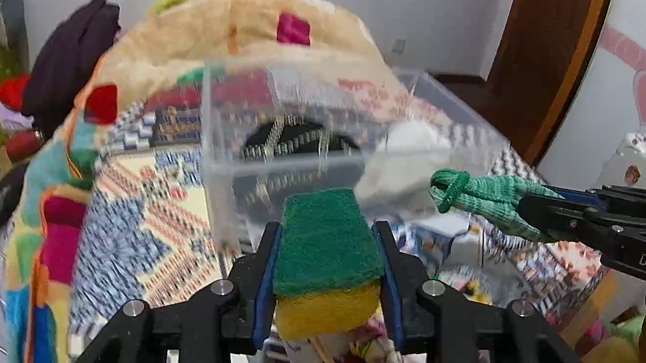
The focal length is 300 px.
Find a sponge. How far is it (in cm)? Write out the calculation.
Location: (326, 255)
Endpoints: (274, 267), (382, 258)
Size in the image = √((382 − 274)² + (267 − 258)²) = 108 px
Real size ≈ 3.5 cm
Distance from the camera = focal length × real size / size in the image = 300 × 3.5 / 108 = 9.7 cm
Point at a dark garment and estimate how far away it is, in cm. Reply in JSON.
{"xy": [78, 53], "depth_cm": 50.5}
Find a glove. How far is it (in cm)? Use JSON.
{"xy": [481, 198], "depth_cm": 16.2}
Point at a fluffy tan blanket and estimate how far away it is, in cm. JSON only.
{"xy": [250, 18], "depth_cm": 63.4}
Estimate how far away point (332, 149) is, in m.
0.228
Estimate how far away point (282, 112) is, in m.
0.329
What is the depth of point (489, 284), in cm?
20.5
